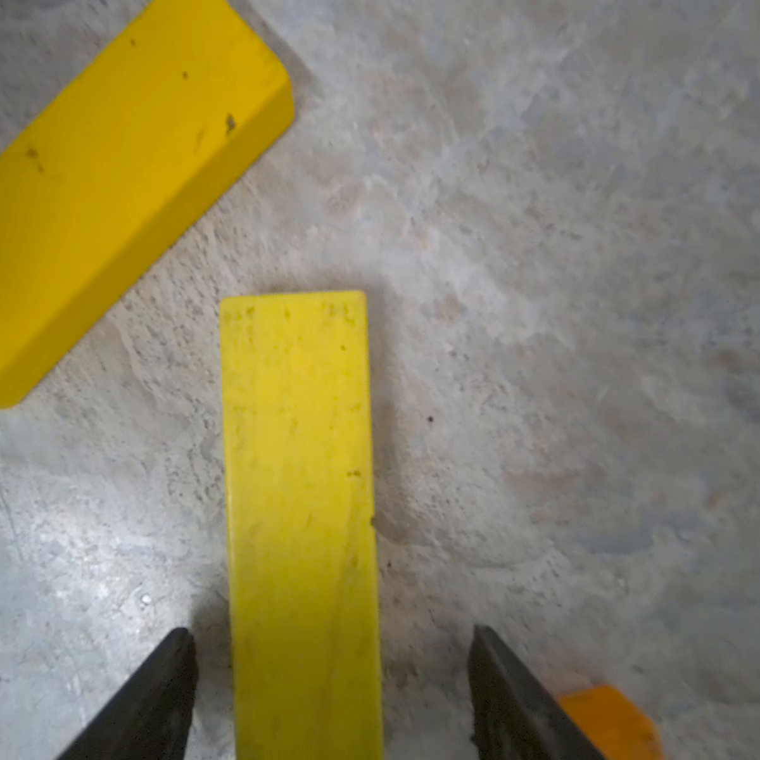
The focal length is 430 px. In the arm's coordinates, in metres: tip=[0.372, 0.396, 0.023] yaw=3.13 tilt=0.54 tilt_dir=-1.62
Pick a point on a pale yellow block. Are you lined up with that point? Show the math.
Pale yellow block: at (297, 494)
Going straight down, the gripper lands at: (327, 646)
Offset right in the picture ≈ -0.005 m
Offset up in the picture ≈ 0.033 m
Picture right, in the arm's axes = (cos(yaw), sin(yaw)) = (cos(3.13), sin(3.13)) = (-1.000, 0.012)
Picture up, in the arm's axes = (-sin(yaw), cos(yaw)) = (-0.012, -1.000)
Move = offset right × picture right + offset up × picture up = -0.005 × (-1.000, 0.012) + 0.033 × (-0.012, -1.000) = (0.005, -0.033) m
Goal = tip + move = (0.372, 0.396) + (0.005, -0.033) = (0.377, 0.363) m
Distance to move = √(0.005² + (-0.033)²) = 0.033 m
Lined up (within 0.02 m)? 0.033 ≥ 0.02, so no
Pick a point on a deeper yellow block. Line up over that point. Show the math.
Deeper yellow block: at (84, 204)
Going straight down, the gripper lands at: (327, 646)
Offset right in the picture ≈ -0.050 m
Offset up in the picture ≈ 0.087 m
Picture right, in the arm's axes = (cos(yaw), sin(yaw)) = (cos(3.13), sin(3.13)) = (-1.000, 0.012)
Picture up, in the arm's axes = (-sin(yaw), cos(yaw)) = (-0.012, -1.000)
Move = offset right × picture right + offset up × picture up = -0.050 × (-1.000, 0.012) + 0.087 × (-0.012, -1.000) = (0.049, -0.088) m
Goal = tip + move = (0.372, 0.396) + (0.049, -0.088) = (0.421, 0.308) m
Distance to move = √(0.049² + (-0.088)²) = 0.101 m
Already lined up (within 0.02 m)? 0.101 ≥ 0.02, so no
